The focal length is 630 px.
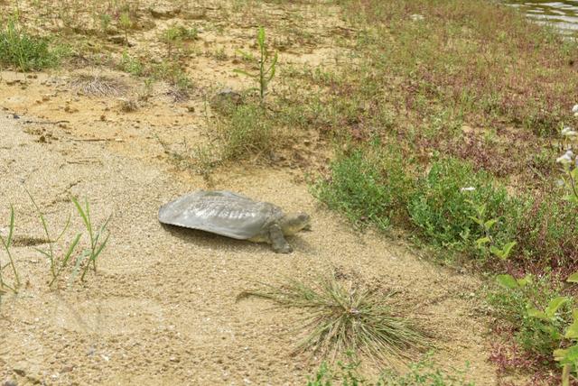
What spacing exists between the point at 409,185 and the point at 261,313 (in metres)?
1.80

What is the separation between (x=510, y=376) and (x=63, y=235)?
8.76ft

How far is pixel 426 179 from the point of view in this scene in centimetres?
468

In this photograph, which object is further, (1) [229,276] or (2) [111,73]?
(2) [111,73]

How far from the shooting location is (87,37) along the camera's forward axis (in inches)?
310

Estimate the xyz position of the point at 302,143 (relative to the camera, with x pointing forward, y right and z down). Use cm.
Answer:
(575, 12, -45)

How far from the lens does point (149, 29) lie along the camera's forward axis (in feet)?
28.1

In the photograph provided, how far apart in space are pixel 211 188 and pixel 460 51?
5181 mm

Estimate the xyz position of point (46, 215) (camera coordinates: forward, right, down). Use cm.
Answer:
(410, -159, 15)

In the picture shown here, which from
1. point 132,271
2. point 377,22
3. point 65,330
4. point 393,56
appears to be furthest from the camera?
point 377,22

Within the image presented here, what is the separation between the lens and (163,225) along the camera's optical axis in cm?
414

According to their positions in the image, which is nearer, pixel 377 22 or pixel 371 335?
pixel 371 335

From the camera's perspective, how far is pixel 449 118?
6.39 m

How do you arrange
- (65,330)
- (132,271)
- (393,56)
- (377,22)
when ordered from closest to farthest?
(65,330) → (132,271) → (393,56) → (377,22)

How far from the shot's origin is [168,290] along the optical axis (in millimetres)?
3430

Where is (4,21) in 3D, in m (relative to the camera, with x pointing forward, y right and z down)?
(7.70, -3.49, -2.11)

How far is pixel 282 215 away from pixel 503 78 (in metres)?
4.76

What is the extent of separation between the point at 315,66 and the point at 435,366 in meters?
5.27

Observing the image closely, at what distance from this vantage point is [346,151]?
5523 millimetres

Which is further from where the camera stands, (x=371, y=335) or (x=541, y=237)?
(x=541, y=237)

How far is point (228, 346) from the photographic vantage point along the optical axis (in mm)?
3014

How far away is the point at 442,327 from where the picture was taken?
135 inches

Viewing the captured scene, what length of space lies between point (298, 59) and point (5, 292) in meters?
5.45
